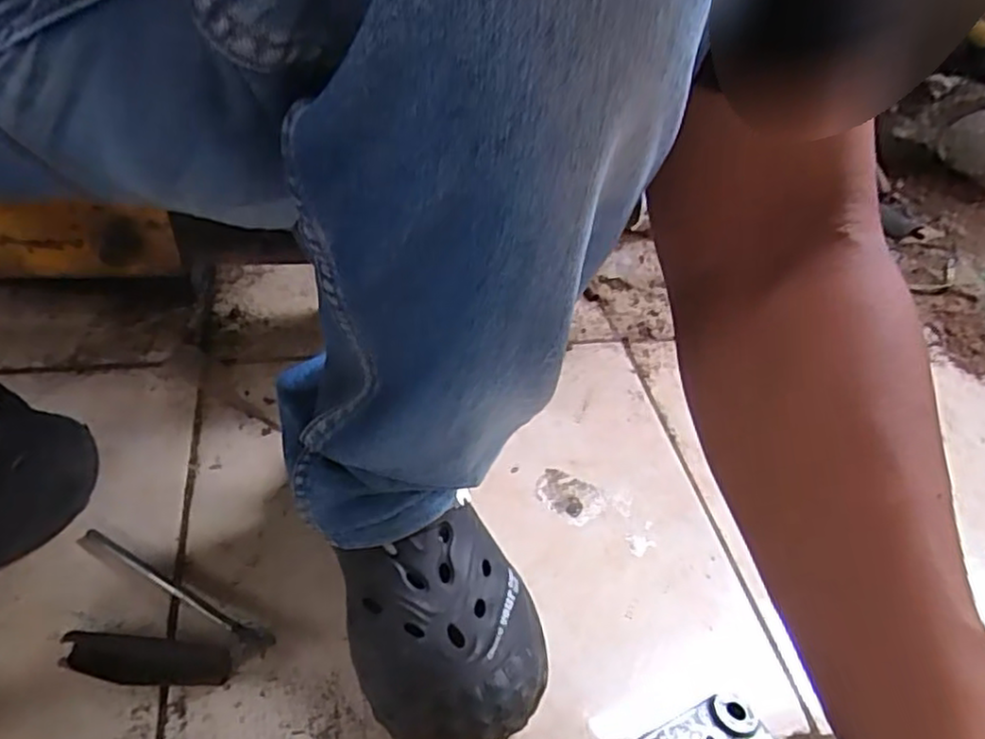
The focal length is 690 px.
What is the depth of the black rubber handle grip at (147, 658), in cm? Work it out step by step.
Edges: (65, 655), (234, 668)
Real size across the line of sight ≈ 10.6 cm
Size in the image = √((234 − 65)² + (668 − 655)²) = 169 px
Depth = focal length × real size ÷ size in the image = 690 × 10.6 ÷ 169 = 43.3 cm
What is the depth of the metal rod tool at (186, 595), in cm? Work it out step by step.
Edges: (83, 535), (269, 645)
Real size across the line of sight ≈ 14.5 cm
Size in the image = √((269 − 83)² + (645 − 535)²) = 216 px
Depth = focal length × real size ÷ size in the image = 690 × 14.5 ÷ 216 = 46.3 cm
